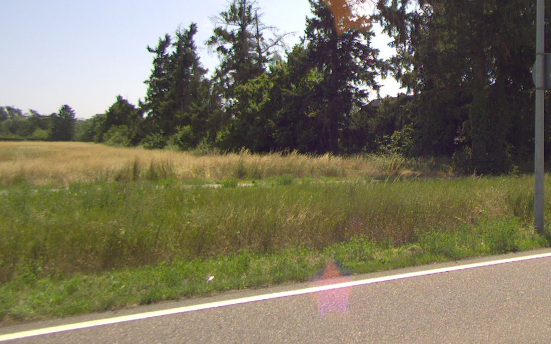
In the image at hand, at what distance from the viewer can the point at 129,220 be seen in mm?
7050

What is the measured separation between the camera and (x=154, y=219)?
6454 millimetres

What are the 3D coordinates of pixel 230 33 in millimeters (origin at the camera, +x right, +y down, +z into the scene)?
(-4923, -14762, 55806)

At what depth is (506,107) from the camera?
2434cm

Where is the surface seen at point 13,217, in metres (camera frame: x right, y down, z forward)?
(-3.18, 0.51, 6.84)

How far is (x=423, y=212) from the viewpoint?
7983mm

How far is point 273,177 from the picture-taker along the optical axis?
66.3 feet

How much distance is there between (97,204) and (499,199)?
24.1 ft

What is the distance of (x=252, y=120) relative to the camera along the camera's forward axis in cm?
4430

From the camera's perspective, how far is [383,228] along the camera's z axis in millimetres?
7458

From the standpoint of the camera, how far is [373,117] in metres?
41.3

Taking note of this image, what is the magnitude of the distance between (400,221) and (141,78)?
78804 mm

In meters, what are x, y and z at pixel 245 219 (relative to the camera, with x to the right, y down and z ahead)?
(-0.38, 0.60, 6.83)

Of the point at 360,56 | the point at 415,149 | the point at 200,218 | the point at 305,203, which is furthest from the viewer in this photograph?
the point at 360,56

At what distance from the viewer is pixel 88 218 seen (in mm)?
6919

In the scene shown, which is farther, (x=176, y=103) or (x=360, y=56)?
(x=176, y=103)

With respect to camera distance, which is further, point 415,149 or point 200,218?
point 415,149

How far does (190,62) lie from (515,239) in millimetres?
74370

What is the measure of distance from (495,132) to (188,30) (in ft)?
204

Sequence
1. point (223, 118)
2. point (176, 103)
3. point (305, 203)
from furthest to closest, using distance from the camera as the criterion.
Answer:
point (176, 103) → point (223, 118) → point (305, 203)

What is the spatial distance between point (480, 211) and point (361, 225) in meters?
2.77

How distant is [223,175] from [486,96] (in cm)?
1426

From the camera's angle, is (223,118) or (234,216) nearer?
(234,216)
